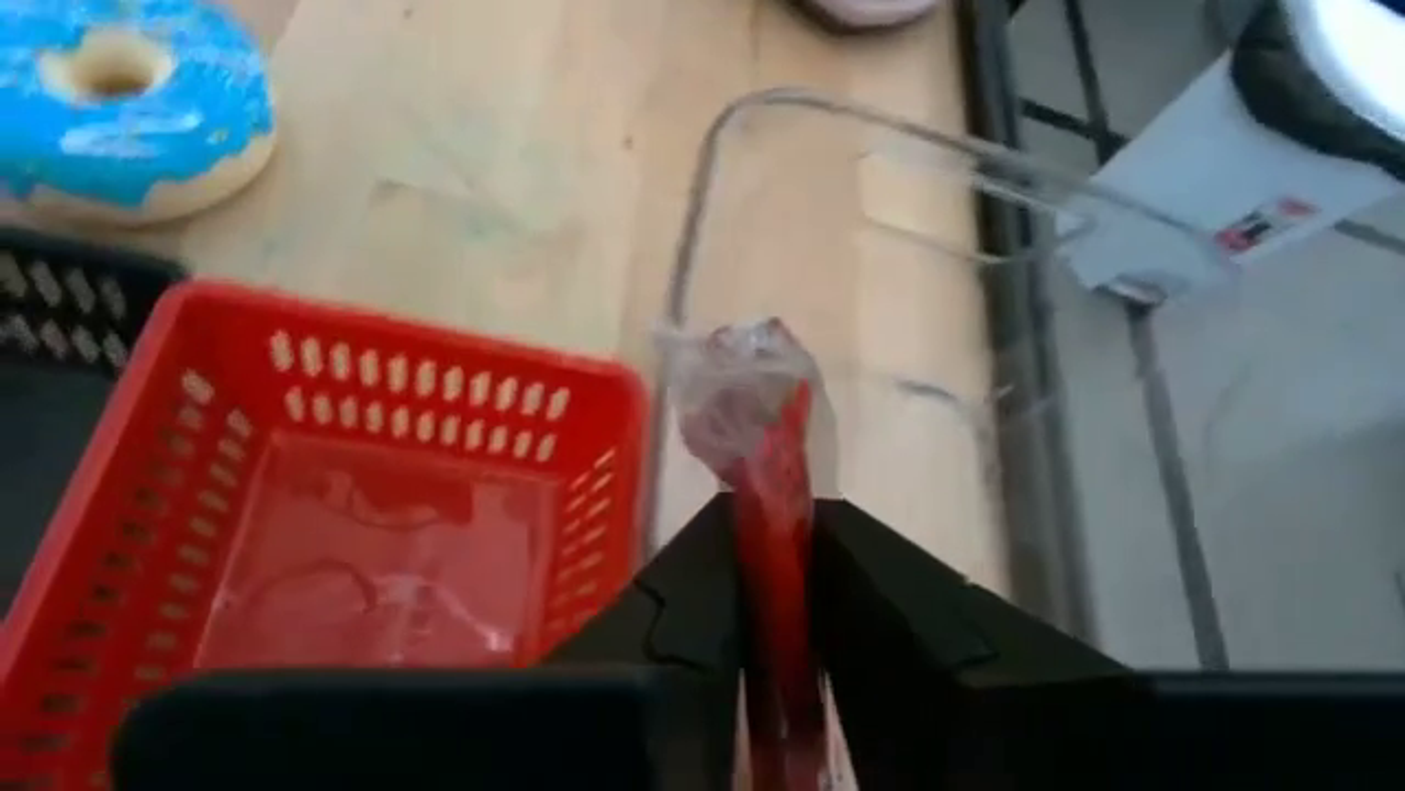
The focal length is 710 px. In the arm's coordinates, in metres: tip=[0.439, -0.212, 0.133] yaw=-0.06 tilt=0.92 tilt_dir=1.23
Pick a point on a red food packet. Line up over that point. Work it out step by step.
Red food packet: at (760, 473)
Where the gripper would land: (772, 520)
Gap right in the image: about -0.009 m
Gap up in the image: about -0.001 m
Image right, in the arm's axes = (cos(yaw), sin(yaw)) = (cos(-0.06), sin(-0.06)) = (0.998, -0.060)
Image up, in the arm's axes = (-sin(yaw), cos(yaw)) = (0.060, 0.998)
Move = gap right * image right + gap up * image up = -0.009 * (0.998, -0.060) + (-0.001) * (0.060, 0.998) = (-0.009, 0.000) m
Target = tip + move = (0.439, -0.212) + (-0.009, 0.000) = (0.430, -0.212) m
Distance to move = sqrt((-0.009)^2 + 0.000^2) = 0.009 m
Already lined up (within 0.02 m)? 0.009 < 0.02, so yes
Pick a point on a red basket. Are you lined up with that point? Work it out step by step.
Red basket: at (330, 418)
Where the gripper would land: (772, 520)
Gap right in the image: about -0.084 m
Gap up in the image: about 0.055 m
Image right, in the arm's axes = (cos(yaw), sin(yaw)) = (cos(-0.06), sin(-0.06)) = (0.998, -0.060)
Image up, in the arm's axes = (-sin(yaw), cos(yaw)) = (0.060, 0.998)
Move = gap right * image right + gap up * image up = -0.084 * (0.998, -0.060) + 0.055 * (0.060, 0.998) = (-0.081, 0.060) m
Target = tip + move = (0.439, -0.212) + (-0.081, 0.060) = (0.358, -0.152) m
Distance to move = sqrt((-0.081)^2 + 0.060^2) = 0.101 m
Lined up (within 0.02 m)? 0.101 >= 0.02, so no
